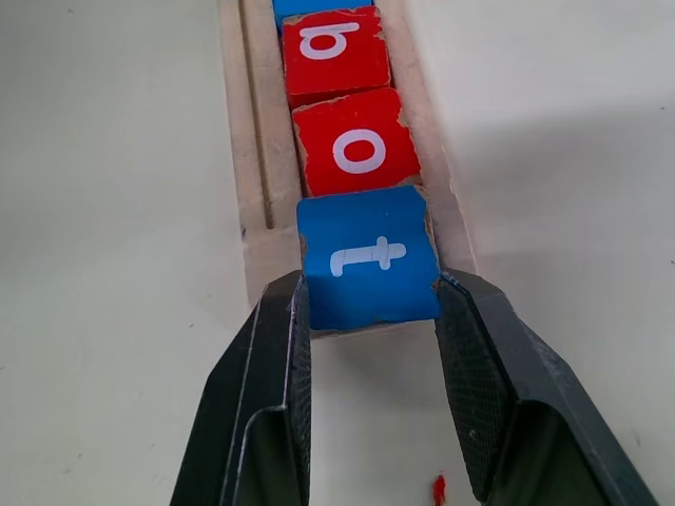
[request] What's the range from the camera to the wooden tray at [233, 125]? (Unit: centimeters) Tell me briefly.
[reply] Relative to the camera, the wooden tray at [233, 125] sits at a depth of 13.1 cm.
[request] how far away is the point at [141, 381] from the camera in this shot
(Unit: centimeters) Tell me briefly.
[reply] Measured from the camera, the point at [141, 381] is 11.3 cm away.
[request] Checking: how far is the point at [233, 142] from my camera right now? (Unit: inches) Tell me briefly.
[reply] The point at [233, 142] sits 5.1 in from the camera.
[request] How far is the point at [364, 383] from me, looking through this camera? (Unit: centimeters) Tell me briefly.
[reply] From the lens, the point at [364, 383] is about 10.2 cm away.
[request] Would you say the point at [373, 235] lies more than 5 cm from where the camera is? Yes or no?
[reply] Yes
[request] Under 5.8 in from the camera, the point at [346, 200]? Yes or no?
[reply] Yes
